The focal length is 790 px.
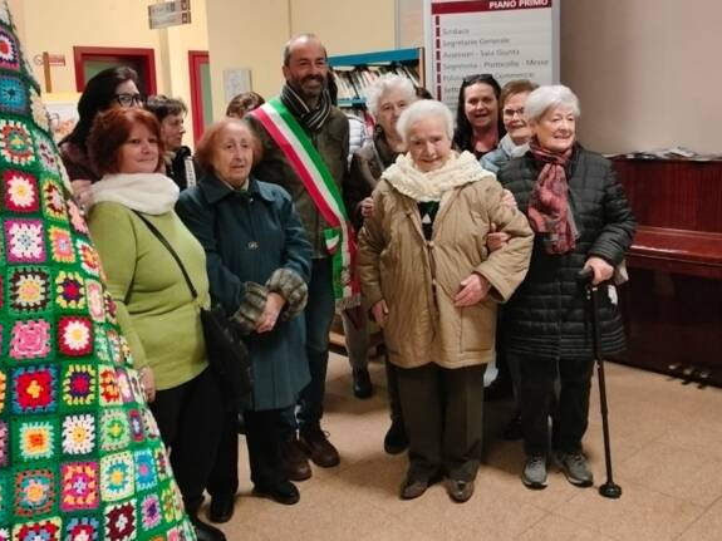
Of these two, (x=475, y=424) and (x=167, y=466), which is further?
(x=475, y=424)

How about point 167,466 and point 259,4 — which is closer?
point 167,466

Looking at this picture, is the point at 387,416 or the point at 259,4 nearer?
the point at 387,416

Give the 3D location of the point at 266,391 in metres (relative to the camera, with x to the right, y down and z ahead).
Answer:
(-0.29, 0.38, 2.46)

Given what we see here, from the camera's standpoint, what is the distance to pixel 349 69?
5250 mm

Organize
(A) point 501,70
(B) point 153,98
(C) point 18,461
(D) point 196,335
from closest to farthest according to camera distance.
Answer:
(C) point 18,461 < (D) point 196,335 < (B) point 153,98 < (A) point 501,70

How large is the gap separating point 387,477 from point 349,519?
330 mm

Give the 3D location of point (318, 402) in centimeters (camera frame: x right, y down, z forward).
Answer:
(-16, 50, 300)

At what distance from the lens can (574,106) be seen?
8.08ft

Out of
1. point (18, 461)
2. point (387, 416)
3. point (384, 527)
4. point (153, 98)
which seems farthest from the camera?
point (387, 416)

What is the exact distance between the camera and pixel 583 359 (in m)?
2.57

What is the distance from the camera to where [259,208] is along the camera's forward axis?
2.43m

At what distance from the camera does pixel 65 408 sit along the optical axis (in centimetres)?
115

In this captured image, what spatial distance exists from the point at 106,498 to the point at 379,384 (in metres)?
2.74

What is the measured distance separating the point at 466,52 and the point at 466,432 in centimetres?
233

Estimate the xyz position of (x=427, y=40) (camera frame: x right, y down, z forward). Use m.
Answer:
(0.36, -1.23, 4.22)

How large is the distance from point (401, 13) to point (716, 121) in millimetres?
2285

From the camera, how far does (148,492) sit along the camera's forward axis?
1246 mm

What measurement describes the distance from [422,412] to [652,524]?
0.78m

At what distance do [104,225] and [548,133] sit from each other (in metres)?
1.38

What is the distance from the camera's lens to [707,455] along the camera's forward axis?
9.58 feet

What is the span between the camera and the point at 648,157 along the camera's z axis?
3829mm

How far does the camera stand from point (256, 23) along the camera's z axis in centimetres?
638
